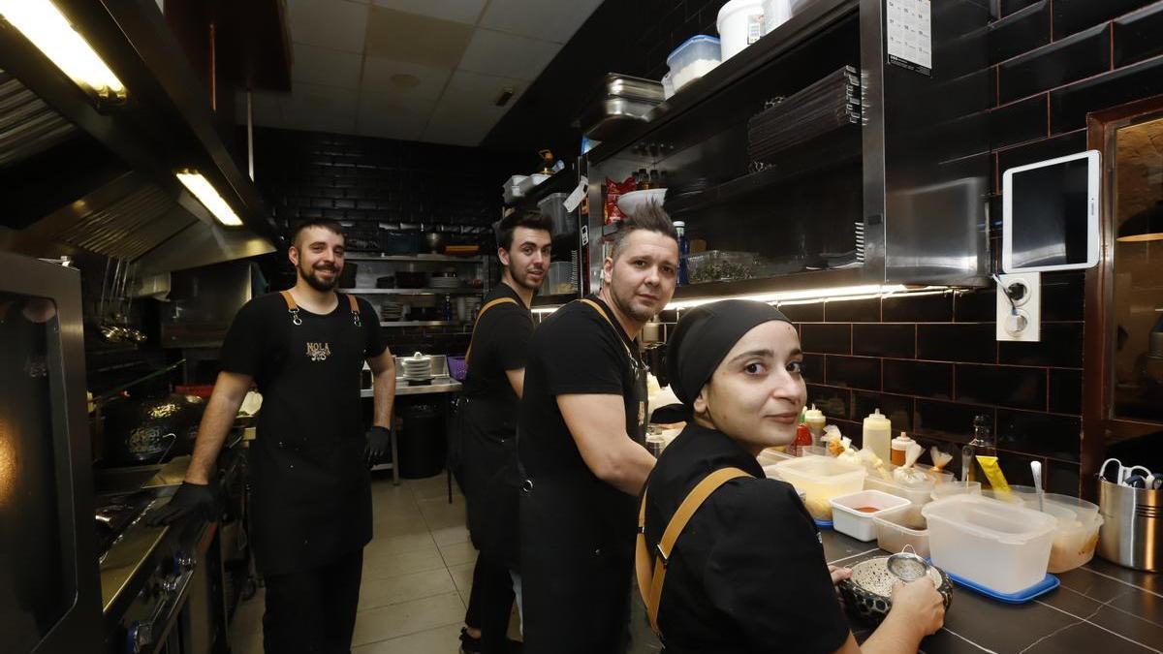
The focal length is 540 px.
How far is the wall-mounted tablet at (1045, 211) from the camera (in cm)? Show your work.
Endpoints: (1054, 158), (1054, 271)
Actual size: about 31.4 cm
Size in the image = 271 - 158 = 113 px
Depth = focal length * actual size / size in the image = 540 * 31.4 / 113 = 150.1 cm
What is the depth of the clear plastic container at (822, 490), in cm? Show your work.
Endpoints: (777, 463), (831, 520)
Actual size: about 24.7 cm
Size in the image = sqrt((831 - 777)^2 + (520 - 463)^2) = 79 px
Depth = focal length * actual size / size in the image = 540 * 24.7 / 79 = 168.8 cm
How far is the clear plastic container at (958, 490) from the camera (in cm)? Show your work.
Endpoints: (931, 492), (980, 485)
Actual size: about 14.4 cm
Size in the image = sqrt((980 - 931)^2 + (492 - 485)^2) = 49 px
Depth = focal length * actual size / size in the image = 540 * 14.4 / 49 = 158.7 cm
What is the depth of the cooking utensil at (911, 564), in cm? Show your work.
Endpoints: (886, 564), (930, 564)
Actual size: about 9.4 cm
Size in the image = 930 - 886 = 44 px
Depth = focal length * actual size / size in the image = 540 * 9.4 / 44 = 115.4 cm
